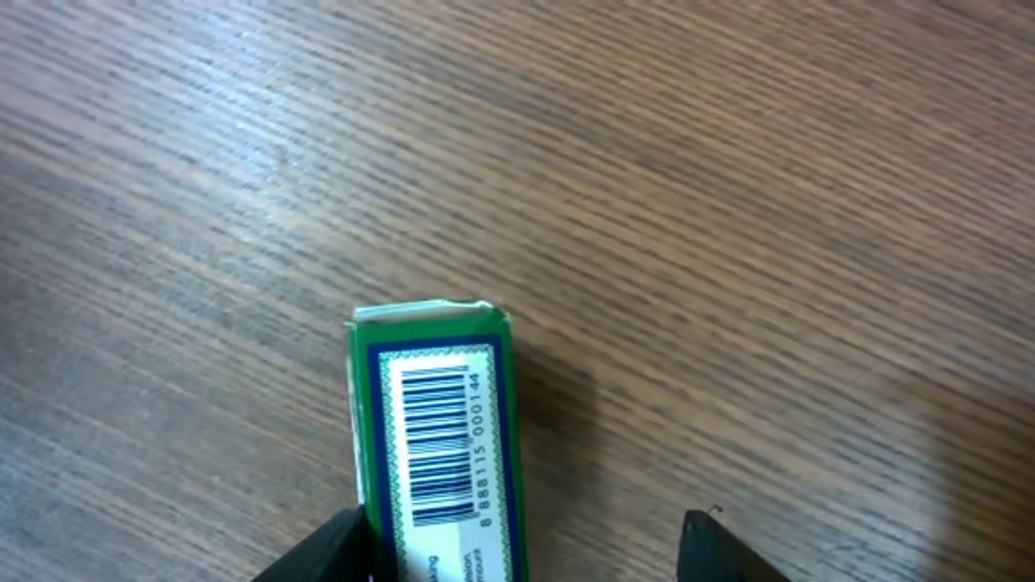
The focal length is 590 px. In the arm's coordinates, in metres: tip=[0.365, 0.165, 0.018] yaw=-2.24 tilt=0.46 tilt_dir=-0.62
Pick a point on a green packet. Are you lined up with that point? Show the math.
Green packet: at (431, 348)
Spot straight below the gripper: (523, 537)
Gap right in the image ≈ -0.014 m
Gap up in the image ≈ 0.030 m
Image right, in the arm's axes = (cos(yaw), sin(yaw)) = (cos(-2.24), sin(-2.24)) = (-0.620, -0.784)
Image up, in the arm's axes = (-sin(yaw), cos(yaw)) = (0.784, -0.620)
Move = gap right * image right + gap up * image up = -0.014 * (-0.620, -0.784) + 0.030 * (0.784, -0.620) = (0.032, -0.008) m
Goal = tip + move = (0.365, 0.165) + (0.032, -0.008) = (0.397, 0.157) m
Distance to move = sqrt(0.032^2 + (-0.008)^2) = 0.033 m
Lined up (within 0.02 m)? 0.033 >= 0.02, so no
